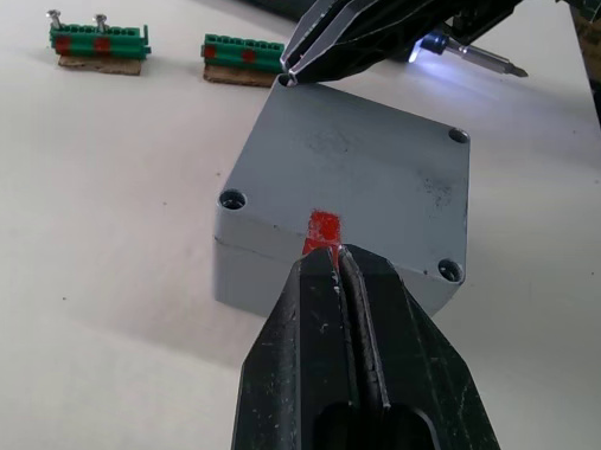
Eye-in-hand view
> camera to the point at (126, 328) distance pls
Answer in millimetres.
It's about 165 millimeters away.
> Depth of the point at (253, 309) from the viewer, in millimetres?
It's roughly 174 millimeters from the lens.
> camera to the point at (216, 351) distance pls
Answer in millimetres.
Roughly 166 millimeters.
> In this picture, how far from the camera is the point at (362, 164), in millimetres?
It's 155 millimeters away.
> distance camera the point at (251, 137)
Answer in millimetres.
It's 151 millimeters away.
